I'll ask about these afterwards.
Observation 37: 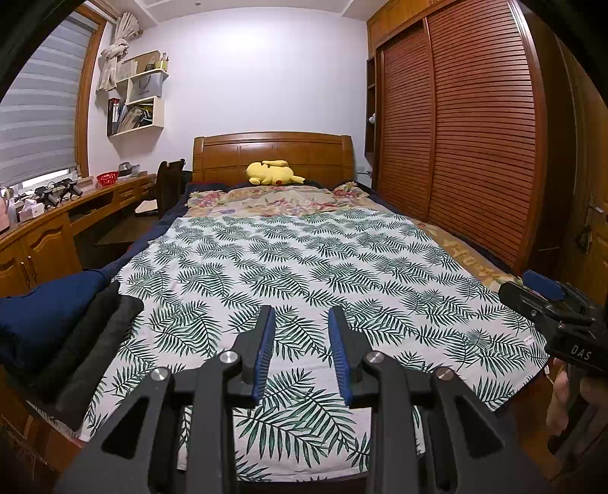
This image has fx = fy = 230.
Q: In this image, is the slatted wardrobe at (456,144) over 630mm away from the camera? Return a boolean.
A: True
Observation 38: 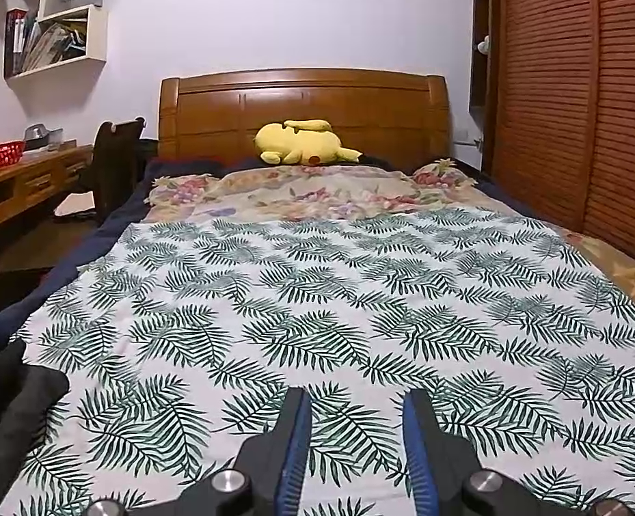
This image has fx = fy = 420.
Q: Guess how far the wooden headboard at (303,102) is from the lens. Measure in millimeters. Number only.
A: 1979
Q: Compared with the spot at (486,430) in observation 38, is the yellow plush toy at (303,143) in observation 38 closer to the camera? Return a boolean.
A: False
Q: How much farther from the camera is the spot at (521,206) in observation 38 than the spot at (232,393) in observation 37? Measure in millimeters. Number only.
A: 1356
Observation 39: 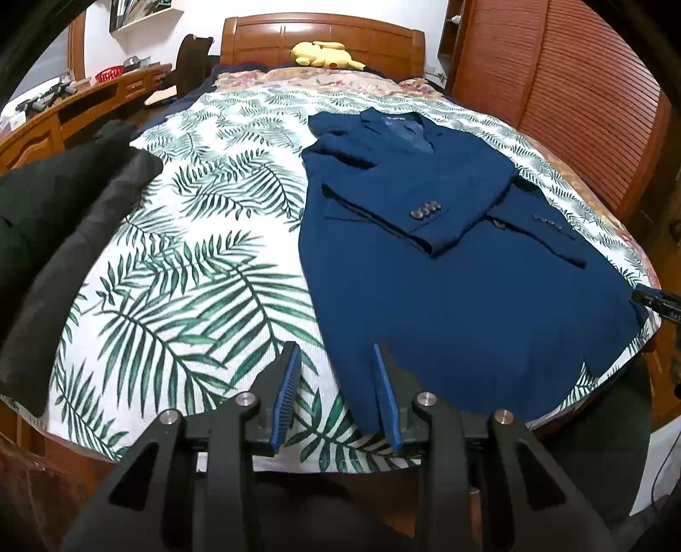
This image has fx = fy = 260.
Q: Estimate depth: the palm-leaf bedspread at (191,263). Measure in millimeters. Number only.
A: 184
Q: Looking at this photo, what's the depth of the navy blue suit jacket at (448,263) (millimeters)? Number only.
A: 210
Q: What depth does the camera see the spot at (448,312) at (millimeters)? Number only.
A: 167
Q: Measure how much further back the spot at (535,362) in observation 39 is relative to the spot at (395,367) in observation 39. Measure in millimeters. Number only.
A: 48
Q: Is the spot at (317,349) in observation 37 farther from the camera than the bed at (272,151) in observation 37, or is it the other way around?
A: bed at (272,151) in observation 37
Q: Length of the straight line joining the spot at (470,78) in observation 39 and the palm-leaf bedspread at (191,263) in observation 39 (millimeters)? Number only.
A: 1816
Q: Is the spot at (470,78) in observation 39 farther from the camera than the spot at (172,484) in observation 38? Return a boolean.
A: True
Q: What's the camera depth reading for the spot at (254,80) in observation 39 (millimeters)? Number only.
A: 1069
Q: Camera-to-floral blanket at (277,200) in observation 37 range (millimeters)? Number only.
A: 1604
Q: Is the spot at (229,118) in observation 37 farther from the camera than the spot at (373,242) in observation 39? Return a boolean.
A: True
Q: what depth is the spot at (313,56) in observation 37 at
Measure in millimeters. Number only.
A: 1671
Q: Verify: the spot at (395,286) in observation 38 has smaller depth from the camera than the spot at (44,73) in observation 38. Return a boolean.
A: True
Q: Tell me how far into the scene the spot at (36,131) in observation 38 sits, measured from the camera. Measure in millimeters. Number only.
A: 1858
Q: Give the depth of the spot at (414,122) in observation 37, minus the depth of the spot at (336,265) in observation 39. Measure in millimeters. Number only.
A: 1020
